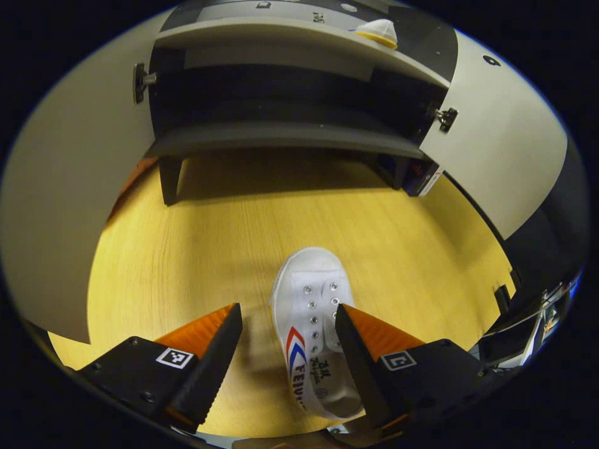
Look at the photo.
Of the two, the surface at column 202, row 297 and the surface at column 385, row 139, which is closest to the camera? Reply in plain English.
The surface at column 202, row 297, it seems.
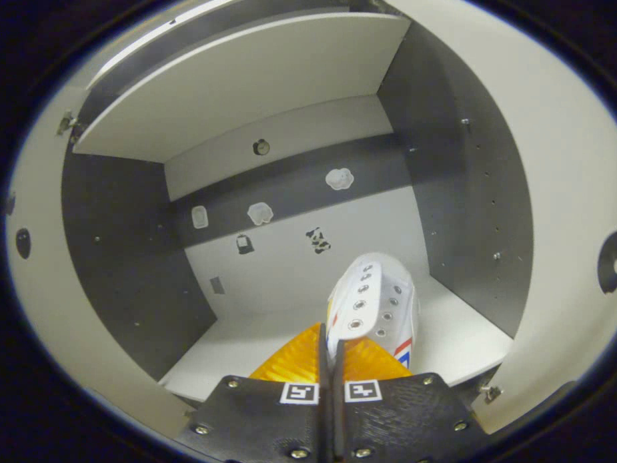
Of the two, the surface at column 307, row 243 and the surface at column 359, row 320, which is closest to the camera? Reply in plain English.
The surface at column 359, row 320, it seems.
